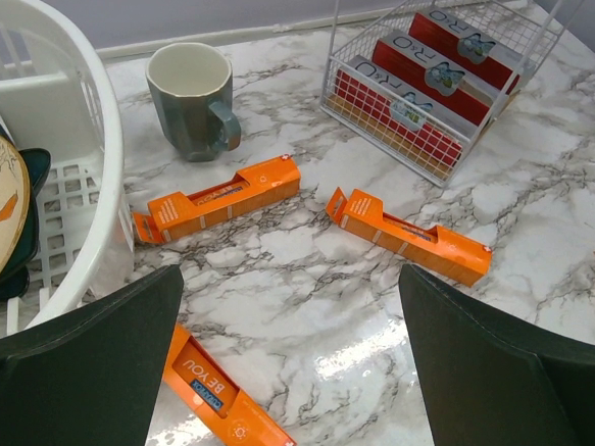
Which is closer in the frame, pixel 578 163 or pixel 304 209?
pixel 304 209

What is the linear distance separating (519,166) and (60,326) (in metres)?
0.567

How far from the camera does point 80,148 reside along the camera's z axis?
0.442 metres

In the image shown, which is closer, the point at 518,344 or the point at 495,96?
the point at 518,344

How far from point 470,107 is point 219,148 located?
323mm

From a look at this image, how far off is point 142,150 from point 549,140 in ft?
1.806

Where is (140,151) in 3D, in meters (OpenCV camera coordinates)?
(-0.186, -0.085, 0.475)

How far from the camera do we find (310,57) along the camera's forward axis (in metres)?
0.599

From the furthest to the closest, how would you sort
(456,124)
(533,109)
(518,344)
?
(533,109)
(456,124)
(518,344)

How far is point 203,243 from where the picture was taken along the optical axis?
1.382 feet

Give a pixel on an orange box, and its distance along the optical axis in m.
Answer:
[225, 397], 0.321 m

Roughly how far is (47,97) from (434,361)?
42.6 centimetres

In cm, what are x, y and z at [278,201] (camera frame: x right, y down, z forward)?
(-2.2, -2.4, 45.5)

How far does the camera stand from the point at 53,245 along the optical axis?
398 mm

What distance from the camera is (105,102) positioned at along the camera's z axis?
0.293 metres

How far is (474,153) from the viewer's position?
529mm

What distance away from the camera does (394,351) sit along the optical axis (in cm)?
38.1

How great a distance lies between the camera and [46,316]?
20.9cm
